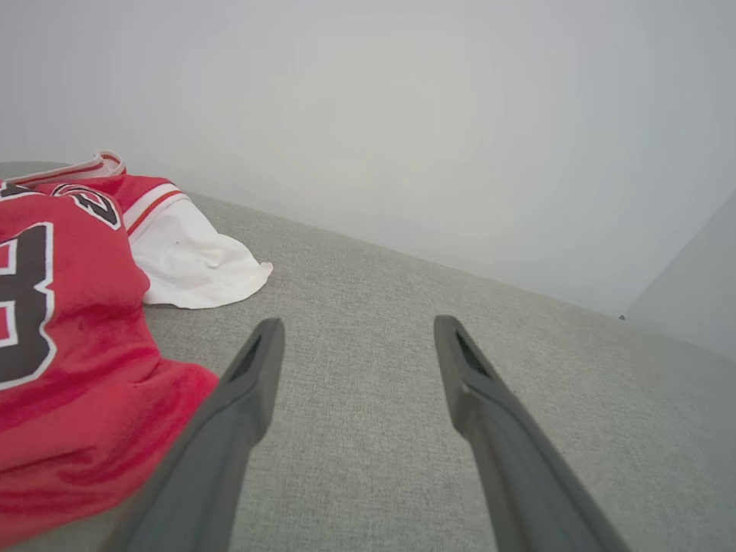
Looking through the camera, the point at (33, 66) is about 17.8 in away.
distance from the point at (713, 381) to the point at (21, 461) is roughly 24.8 in
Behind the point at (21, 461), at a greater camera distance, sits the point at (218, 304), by 5.4 in.
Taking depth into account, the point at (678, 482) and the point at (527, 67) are 18.7 in apart.
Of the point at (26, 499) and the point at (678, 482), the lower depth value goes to the point at (26, 499).
